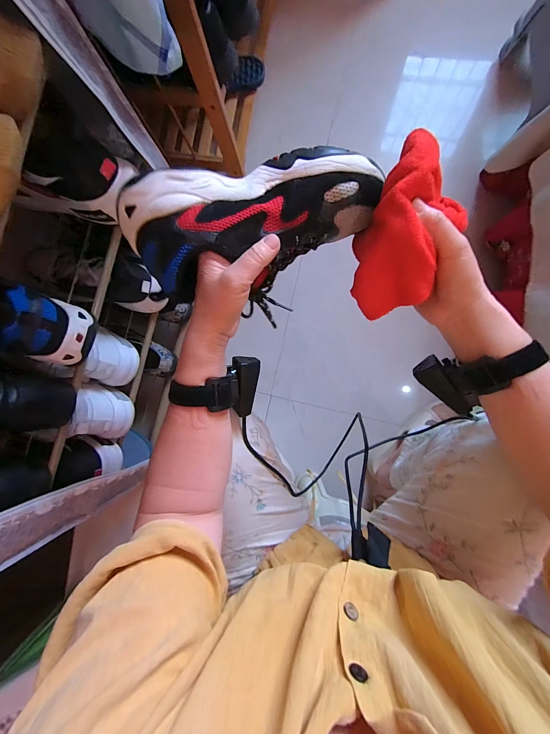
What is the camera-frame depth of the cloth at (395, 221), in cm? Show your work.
Edge pixels: (438, 143), (356, 303)
Physical size parallel to the image plane ≈ 17.2 cm
Size in pixels = √((438 − 356)² + (303 − 143)²) = 180 px
Focal length ≈ 290 px
Distance = focal length × physical size / size in pixels = 290 × 17.2 / 180 = 27.7 cm
